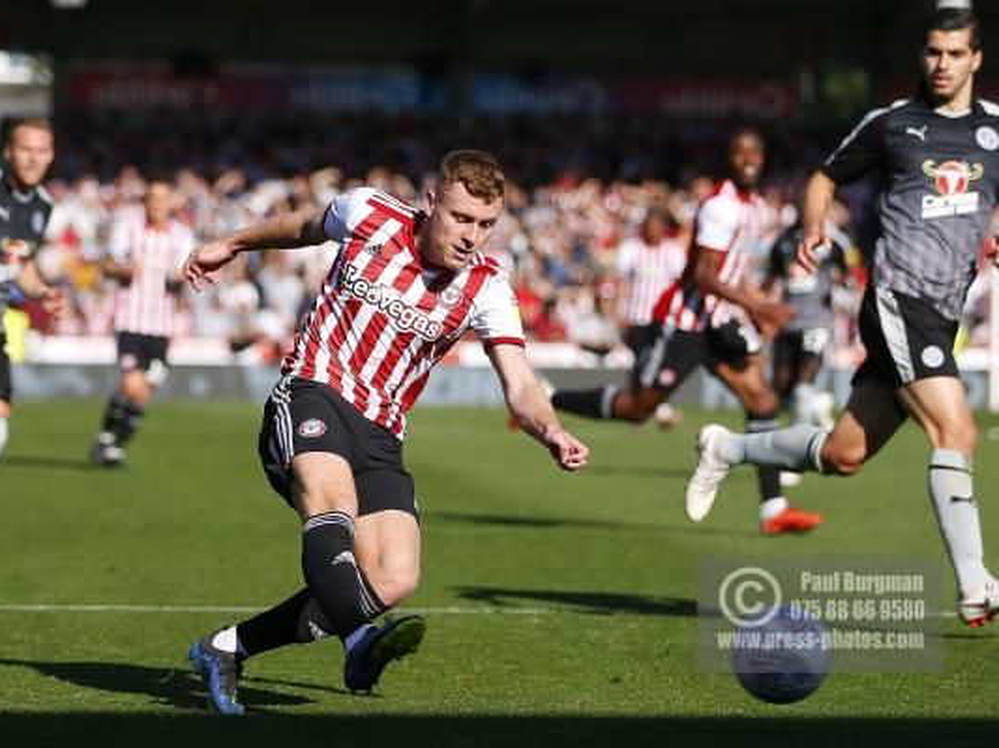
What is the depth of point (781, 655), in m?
13.305
